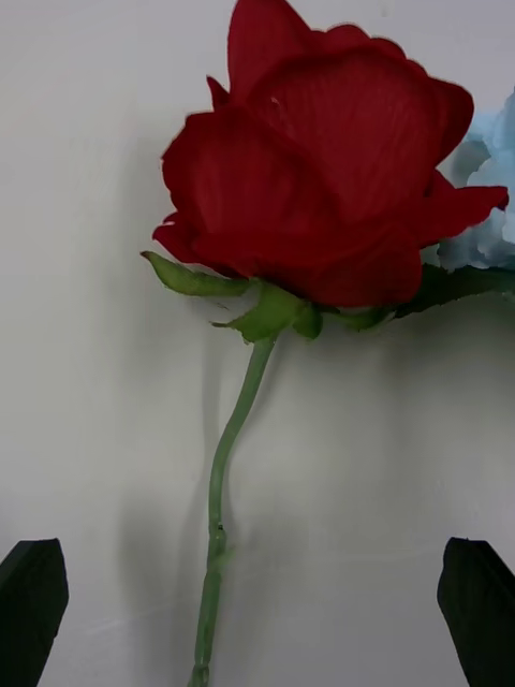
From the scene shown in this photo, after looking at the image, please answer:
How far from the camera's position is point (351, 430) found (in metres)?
0.153

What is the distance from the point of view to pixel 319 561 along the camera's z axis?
149 millimetres

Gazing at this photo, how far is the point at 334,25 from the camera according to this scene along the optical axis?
16.1cm

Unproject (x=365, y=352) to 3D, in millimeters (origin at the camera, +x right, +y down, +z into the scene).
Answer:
(40, 3, 155)

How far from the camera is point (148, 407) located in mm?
146

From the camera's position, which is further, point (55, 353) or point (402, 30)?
point (402, 30)

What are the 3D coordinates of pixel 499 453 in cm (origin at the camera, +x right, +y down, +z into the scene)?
(9.2, 4.2, 15.8)

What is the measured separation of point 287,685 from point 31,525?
104mm

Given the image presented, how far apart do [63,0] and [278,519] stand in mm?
202

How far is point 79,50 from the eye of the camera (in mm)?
151

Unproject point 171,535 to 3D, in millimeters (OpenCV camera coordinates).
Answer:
(-29, 66, 144)

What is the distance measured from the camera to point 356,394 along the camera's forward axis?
15.4cm

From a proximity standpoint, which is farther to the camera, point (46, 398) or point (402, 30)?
point (402, 30)

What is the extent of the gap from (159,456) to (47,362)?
50mm

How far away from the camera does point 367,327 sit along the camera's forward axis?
0.151 meters

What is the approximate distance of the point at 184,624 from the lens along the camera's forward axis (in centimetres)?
14.3

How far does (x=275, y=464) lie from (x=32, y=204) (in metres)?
0.125

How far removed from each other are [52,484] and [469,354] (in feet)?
0.516

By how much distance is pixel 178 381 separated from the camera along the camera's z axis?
5.81 inches

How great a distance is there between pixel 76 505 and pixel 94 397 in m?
0.037
